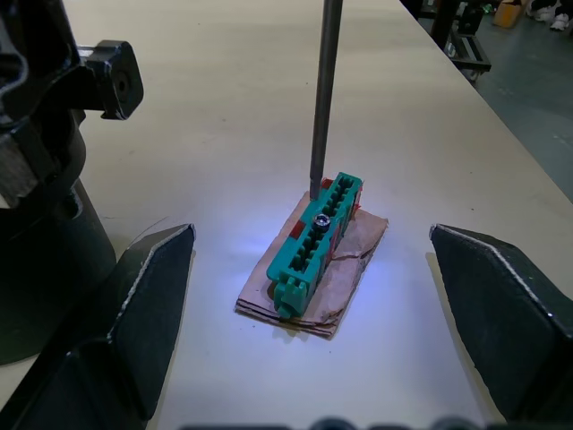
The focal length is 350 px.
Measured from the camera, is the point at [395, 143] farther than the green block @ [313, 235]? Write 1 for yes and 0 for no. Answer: 1
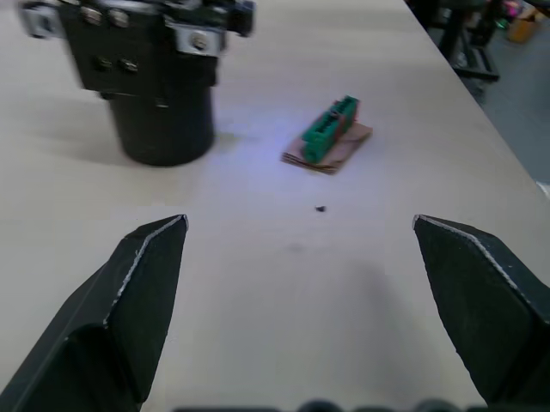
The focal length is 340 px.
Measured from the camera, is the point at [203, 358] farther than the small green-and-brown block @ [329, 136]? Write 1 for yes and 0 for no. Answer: 0
